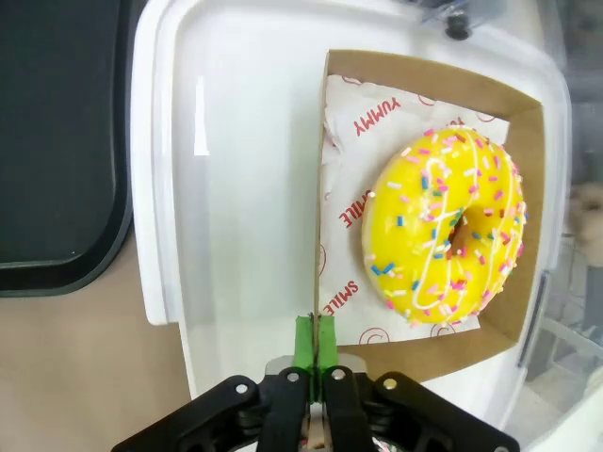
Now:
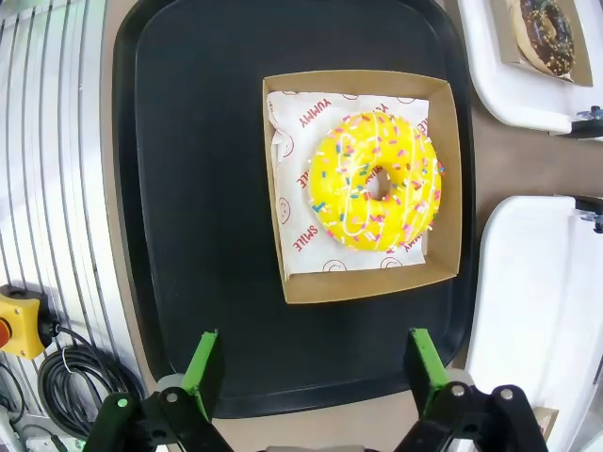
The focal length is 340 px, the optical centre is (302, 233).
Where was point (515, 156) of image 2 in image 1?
out of view
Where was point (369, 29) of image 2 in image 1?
out of view
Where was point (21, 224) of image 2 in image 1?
out of view
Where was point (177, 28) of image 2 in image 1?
out of view
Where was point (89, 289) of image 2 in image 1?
out of view
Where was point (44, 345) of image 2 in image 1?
out of view
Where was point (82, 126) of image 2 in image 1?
out of view
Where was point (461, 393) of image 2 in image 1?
on the gripper
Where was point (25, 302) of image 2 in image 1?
out of view
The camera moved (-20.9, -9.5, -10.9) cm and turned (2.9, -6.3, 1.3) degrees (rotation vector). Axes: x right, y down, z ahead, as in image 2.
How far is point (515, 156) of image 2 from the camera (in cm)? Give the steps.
Same point in image 1: out of view, so can't triangulate
Estimated depth ≈ 26.9 cm
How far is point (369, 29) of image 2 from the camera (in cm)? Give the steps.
Same point in image 1: out of view, so can't triangulate
Estimated depth ≈ 22.9 cm
